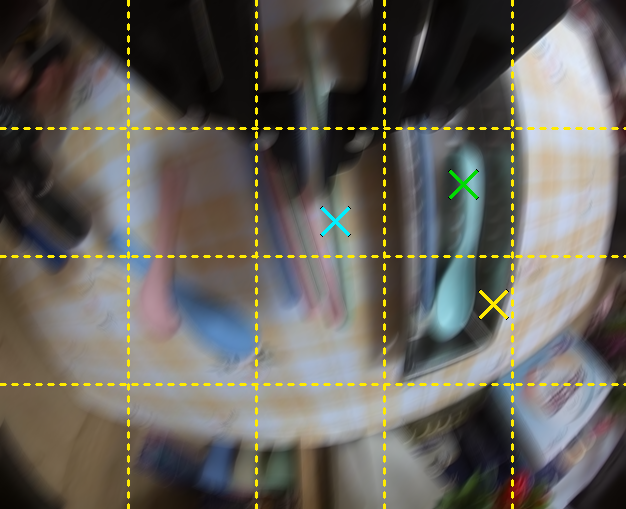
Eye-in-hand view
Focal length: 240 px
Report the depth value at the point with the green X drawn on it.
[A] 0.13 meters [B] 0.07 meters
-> A
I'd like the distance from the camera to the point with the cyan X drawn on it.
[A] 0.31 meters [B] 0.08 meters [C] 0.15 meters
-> C
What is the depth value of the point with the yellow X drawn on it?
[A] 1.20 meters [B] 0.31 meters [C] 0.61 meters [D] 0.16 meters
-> D
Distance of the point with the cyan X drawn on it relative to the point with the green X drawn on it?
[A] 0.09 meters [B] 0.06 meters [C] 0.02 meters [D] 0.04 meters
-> A
